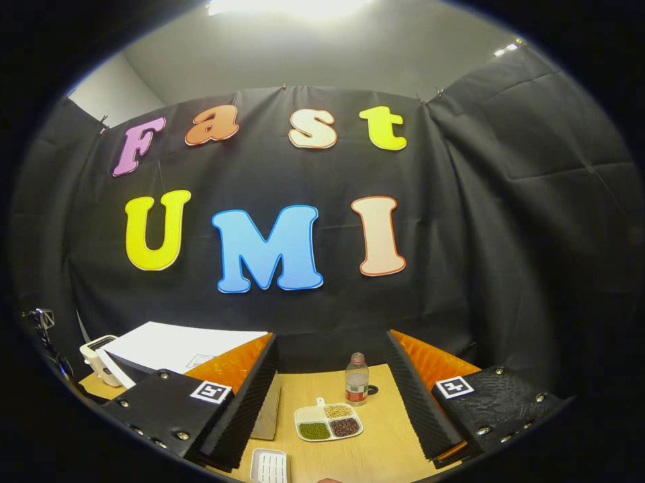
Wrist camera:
- Range to the surface at (234,361) in millimetres? Just the number.
= 101
- Range to the surface at (164,133) in millimetres? Just the number.
= 596
- Range to the surface at (433,188) in millimetres? Just the number.
= 747
- Range to the surface at (365,355) in millimetres? Just the number.
= 663
- Range to the surface at (453,294) in millimetres? Just the number.
= 679
- Range to the surface at (235,256) in millimetres? Just the number.
= 656
- depth of the surface at (295,276)
Measure in millimetres. Just the number.
= 680
- Length of the straight line joining the surface at (453,294) and the surface at (164,133) in millimetres? Just the number.
= 1362
